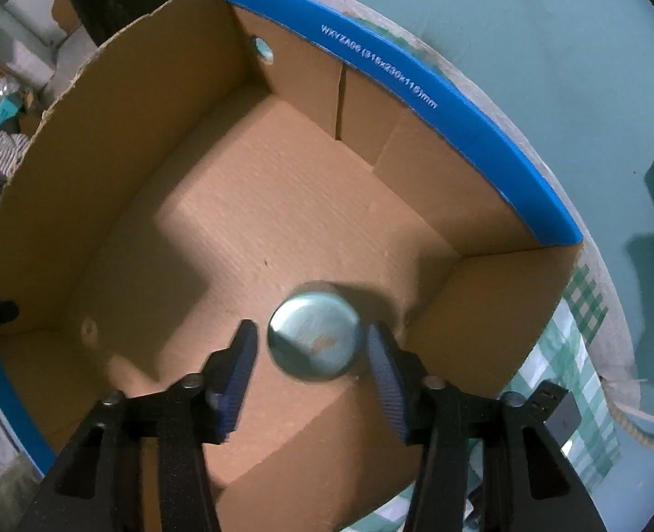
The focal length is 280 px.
Quick check: how far is the box seen at (233, 198) from the round pale-green metal tin seen at (313, 335)? Answer: 11.7 cm
Quick check: how far is the spot at pixel (443, 187) from the spot at pixel (455, 115)? Answer: 5.3 cm
Quick check: how far is the spot at pixel (354, 154) from the spot at pixel (463, 99)? Answer: 11.6 cm
Quick check: how far is the spot at pixel (439, 379) from the spot at pixel (490, 341)? Answer: 4.2 cm
